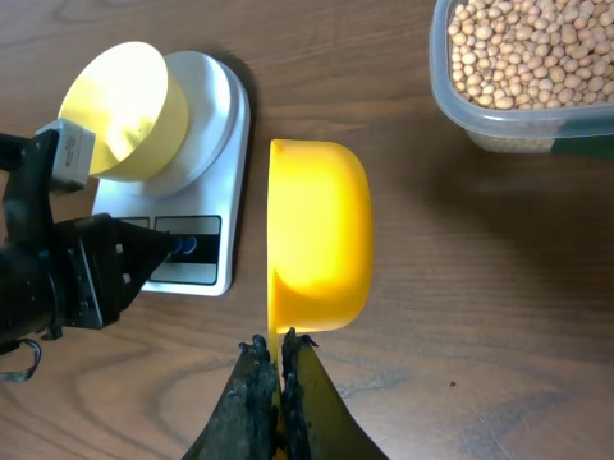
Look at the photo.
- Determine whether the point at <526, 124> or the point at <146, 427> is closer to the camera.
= point at <526, 124>
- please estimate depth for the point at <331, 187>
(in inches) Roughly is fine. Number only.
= 4
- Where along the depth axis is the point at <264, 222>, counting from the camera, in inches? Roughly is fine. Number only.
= 13
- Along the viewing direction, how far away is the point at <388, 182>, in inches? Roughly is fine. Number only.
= 12
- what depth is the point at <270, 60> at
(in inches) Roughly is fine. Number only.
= 15
